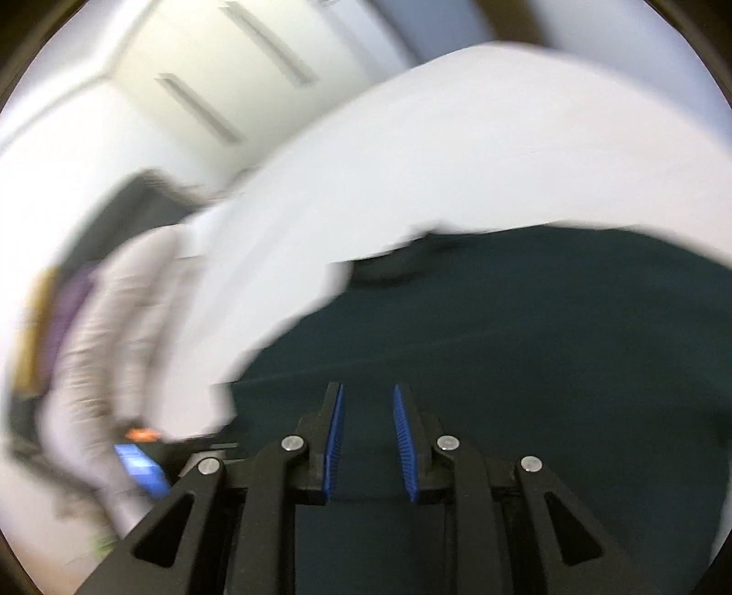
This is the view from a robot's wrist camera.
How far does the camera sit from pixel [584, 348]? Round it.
About 13 centimeters.
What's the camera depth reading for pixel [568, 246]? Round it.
About 17 centimeters.
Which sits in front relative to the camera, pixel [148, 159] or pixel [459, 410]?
Pixel [459, 410].
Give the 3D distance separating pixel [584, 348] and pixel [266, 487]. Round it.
About 17 centimeters.
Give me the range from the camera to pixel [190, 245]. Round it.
About 106 centimeters.
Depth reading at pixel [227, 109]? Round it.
About 156 centimeters.
